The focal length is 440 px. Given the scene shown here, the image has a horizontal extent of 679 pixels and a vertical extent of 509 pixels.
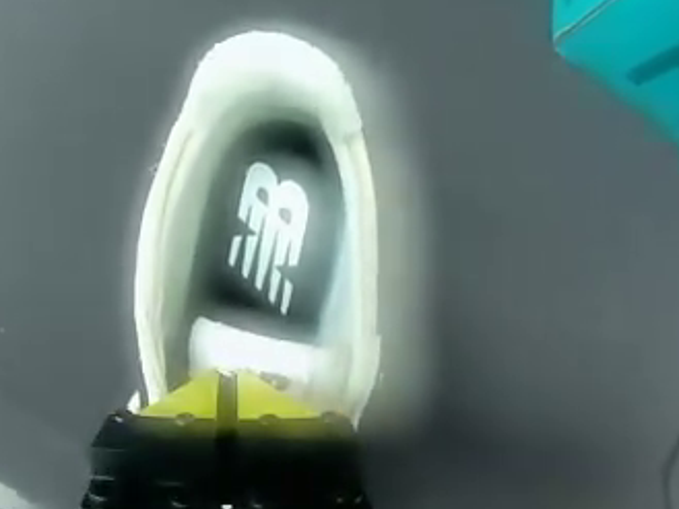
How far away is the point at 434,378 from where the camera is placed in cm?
23.6

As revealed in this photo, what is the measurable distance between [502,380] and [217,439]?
20.9cm

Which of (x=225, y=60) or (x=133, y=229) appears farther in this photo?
(x=133, y=229)

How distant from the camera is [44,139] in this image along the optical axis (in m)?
0.197

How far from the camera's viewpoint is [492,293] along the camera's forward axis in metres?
0.239

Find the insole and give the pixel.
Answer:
(269, 231)

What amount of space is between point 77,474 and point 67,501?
2.7cm

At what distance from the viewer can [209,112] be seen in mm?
123

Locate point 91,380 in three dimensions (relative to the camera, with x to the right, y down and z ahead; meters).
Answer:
(-0.133, 0.074, 0.208)

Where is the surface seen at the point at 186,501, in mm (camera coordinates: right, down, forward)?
(-24, 44, 64)

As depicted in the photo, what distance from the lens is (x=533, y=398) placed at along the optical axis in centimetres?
24.8

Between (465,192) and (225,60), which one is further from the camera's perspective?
(465,192)

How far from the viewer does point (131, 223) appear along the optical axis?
0.208 m

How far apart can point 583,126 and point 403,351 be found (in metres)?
0.182

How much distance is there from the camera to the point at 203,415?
0.284ft

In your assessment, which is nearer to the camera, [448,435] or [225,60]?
[225,60]

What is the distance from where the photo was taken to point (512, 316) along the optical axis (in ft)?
0.794

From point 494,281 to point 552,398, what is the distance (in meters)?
0.095
